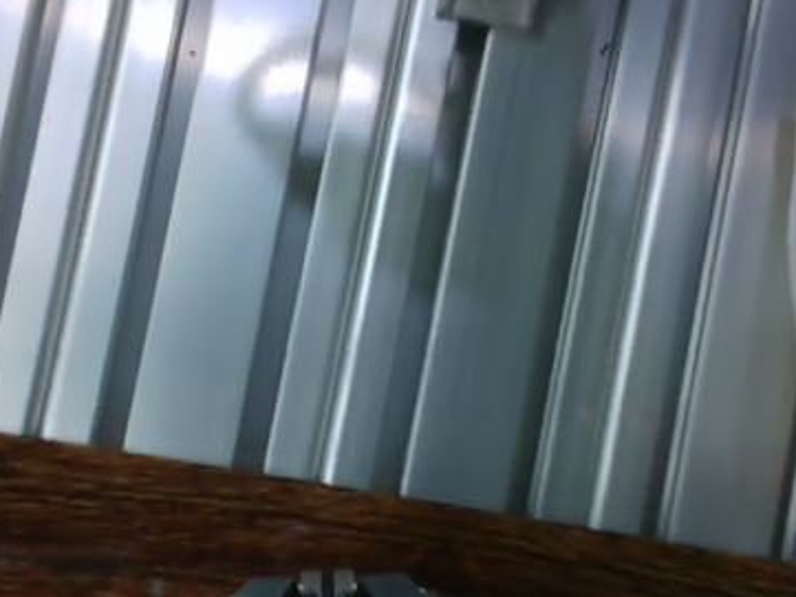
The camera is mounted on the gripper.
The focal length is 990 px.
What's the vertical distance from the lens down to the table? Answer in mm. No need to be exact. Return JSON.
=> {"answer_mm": 285}
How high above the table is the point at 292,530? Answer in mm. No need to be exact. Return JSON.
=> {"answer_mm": 0}
